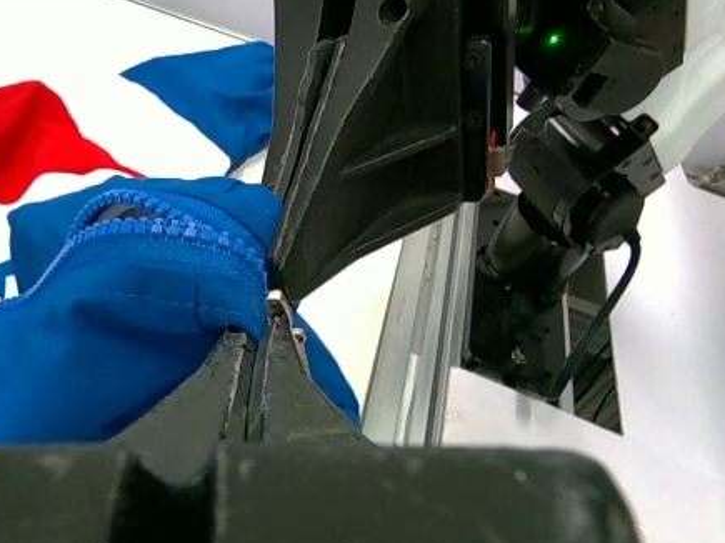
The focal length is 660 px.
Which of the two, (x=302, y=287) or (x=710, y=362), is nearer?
(x=302, y=287)

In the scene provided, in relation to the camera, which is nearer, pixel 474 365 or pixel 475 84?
pixel 475 84

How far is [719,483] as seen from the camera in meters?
0.445

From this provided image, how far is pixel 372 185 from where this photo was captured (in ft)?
0.617

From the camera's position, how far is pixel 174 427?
8.7 cm

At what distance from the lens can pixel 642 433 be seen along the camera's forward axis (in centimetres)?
45.3

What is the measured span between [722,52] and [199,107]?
34.8 centimetres

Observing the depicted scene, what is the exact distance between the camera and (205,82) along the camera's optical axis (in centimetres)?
52.3

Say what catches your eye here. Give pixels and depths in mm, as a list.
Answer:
- blue jacket (99,310): 137 mm

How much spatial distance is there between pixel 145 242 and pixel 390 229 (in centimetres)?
8.1

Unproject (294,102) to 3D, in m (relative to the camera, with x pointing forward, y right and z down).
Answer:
(0.178, -0.019, -0.046)

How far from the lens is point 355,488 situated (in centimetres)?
3.4

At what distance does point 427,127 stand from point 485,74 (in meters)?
0.022

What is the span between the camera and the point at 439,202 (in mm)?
209

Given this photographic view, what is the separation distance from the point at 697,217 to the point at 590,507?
27.98 inches

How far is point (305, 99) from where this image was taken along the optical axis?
0.573 feet

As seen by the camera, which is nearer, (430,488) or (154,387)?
(430,488)

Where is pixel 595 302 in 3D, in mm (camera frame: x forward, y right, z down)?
(529, 179, 24)
